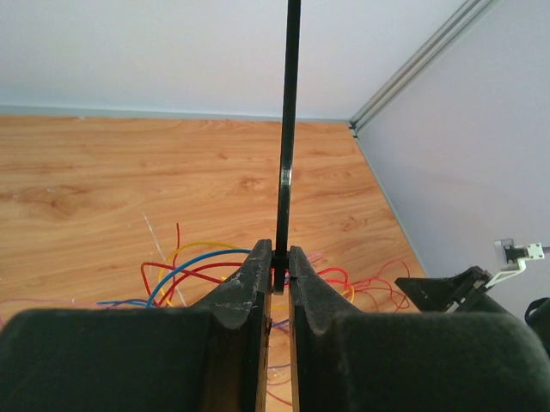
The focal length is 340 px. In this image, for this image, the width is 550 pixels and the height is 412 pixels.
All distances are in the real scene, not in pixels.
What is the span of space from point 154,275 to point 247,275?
422mm

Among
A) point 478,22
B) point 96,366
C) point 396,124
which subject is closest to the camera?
point 96,366

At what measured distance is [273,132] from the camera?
747mm

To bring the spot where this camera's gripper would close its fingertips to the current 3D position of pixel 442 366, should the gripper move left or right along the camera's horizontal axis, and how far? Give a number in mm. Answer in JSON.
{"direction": "right", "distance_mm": 16}

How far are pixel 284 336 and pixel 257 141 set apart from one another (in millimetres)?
392

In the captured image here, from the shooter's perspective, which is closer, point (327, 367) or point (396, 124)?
point (327, 367)

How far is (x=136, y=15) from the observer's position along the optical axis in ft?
1.490

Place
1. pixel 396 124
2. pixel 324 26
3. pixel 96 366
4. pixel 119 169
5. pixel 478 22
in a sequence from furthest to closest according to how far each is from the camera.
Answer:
pixel 396 124 → pixel 478 22 → pixel 324 26 → pixel 119 169 → pixel 96 366

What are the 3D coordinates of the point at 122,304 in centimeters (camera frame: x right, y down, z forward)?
(-21.0, 12.7, 44.4)

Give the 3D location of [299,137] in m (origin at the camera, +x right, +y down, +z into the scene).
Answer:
(0.045, -0.166, 0.781)

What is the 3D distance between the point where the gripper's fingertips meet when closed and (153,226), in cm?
41.4

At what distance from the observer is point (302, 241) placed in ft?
2.123

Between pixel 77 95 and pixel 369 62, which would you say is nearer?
pixel 77 95

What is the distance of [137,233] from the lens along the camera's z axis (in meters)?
0.498

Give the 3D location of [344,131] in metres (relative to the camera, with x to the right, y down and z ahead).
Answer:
(0.168, -0.204, 0.883)

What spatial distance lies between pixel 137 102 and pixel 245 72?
20.4 centimetres

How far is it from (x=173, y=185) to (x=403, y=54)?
59.5 cm

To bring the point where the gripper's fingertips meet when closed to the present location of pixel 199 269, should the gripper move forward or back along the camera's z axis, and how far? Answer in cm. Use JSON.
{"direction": "forward", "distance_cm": 36.6}

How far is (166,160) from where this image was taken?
57.9 centimetres

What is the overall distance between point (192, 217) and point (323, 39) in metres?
0.407

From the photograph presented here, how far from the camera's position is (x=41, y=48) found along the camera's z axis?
450 mm

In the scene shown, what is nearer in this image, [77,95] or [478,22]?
[77,95]

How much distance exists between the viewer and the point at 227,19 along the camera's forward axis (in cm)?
51.1

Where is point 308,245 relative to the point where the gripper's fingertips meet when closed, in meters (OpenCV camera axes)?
(0.054, 0.050, 0.496)

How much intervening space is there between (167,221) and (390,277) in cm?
47.1

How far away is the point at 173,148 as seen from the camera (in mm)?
598

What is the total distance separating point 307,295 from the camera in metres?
0.088
